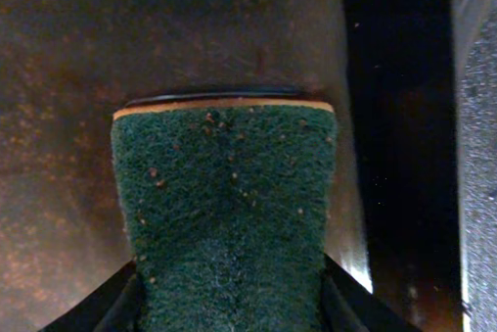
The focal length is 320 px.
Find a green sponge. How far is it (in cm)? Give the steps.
Pixel: (224, 169)
Edges: (126, 219), (324, 217)
Size in the image = sqrt((324 - 126)^2 + (219 - 217)^2) = 198 px
Physical size ≈ 4.7 cm
Depth = focal length * physical size / size in the image = 320 * 4.7 / 198 = 7.6 cm
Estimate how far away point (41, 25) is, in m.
0.093
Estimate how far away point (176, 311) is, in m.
0.076
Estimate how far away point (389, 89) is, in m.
0.085
